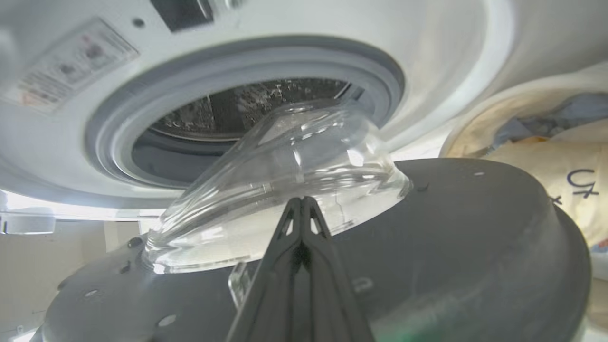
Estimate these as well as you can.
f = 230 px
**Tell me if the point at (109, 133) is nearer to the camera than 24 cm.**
Yes

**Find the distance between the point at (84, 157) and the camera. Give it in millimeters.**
205 mm

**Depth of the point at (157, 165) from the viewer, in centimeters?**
30.6 cm

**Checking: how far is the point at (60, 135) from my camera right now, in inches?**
6.5 in

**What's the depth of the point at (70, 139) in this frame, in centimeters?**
17.3 cm

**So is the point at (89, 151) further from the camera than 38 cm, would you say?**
No

